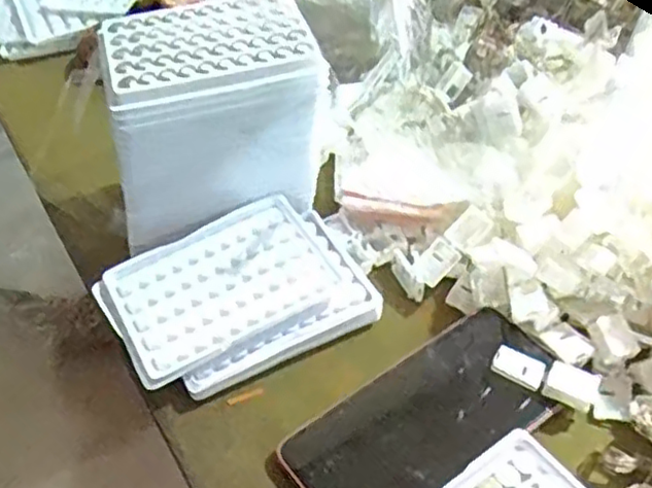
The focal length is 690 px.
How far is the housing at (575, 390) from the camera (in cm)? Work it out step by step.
Edge pixels: (545, 377), (599, 397)
Physical span: about 3.2 cm
Span in pixels = sqrt((599 - 545)^2 + (397 - 377)^2) = 58 px
Distance from the camera = focal length * physical span / span in pixels = 690 * 3.2 / 58 = 38.1 cm
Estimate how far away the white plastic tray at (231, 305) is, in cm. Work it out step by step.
Edge pixels: (120, 338), (314, 239)
Physical span: about 13.6 cm
Span in pixels = sqrt((314 - 120)^2 + (338 - 239)^2) = 218 px
Distance from the camera = focal length * physical span / span in pixels = 690 * 13.6 / 218 = 43.0 cm
